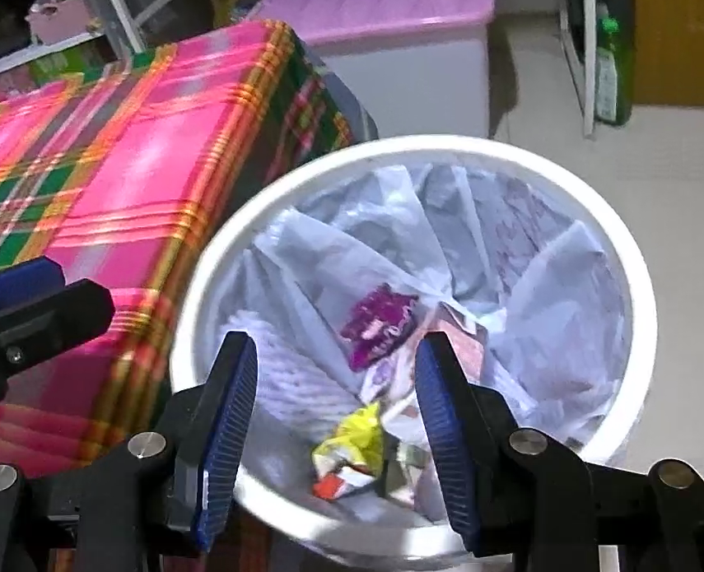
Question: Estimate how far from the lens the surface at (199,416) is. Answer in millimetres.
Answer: 91

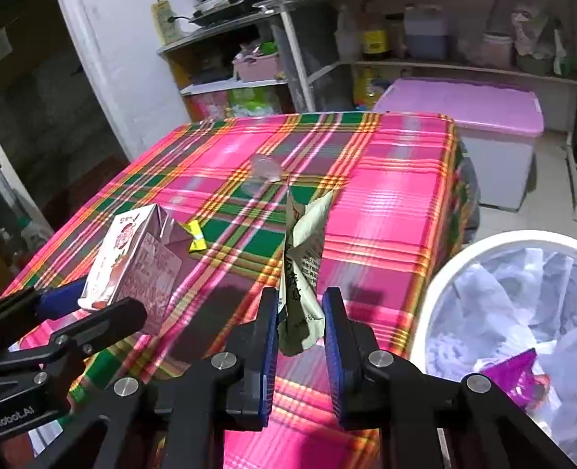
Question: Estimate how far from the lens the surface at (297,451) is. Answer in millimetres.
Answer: 166

